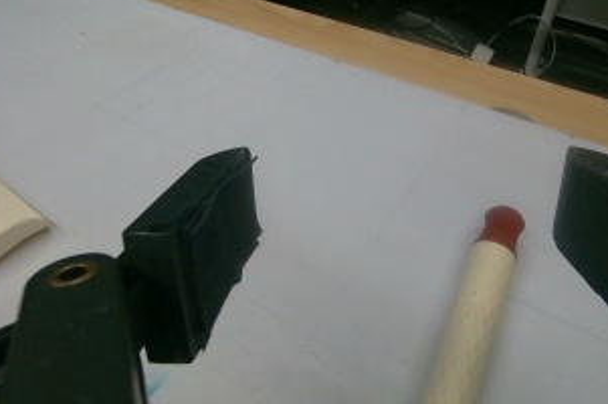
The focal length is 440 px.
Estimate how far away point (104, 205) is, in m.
0.26
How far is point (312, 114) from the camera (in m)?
0.33
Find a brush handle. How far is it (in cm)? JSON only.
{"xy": [455, 380], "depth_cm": 17.6}
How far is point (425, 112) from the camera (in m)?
0.33
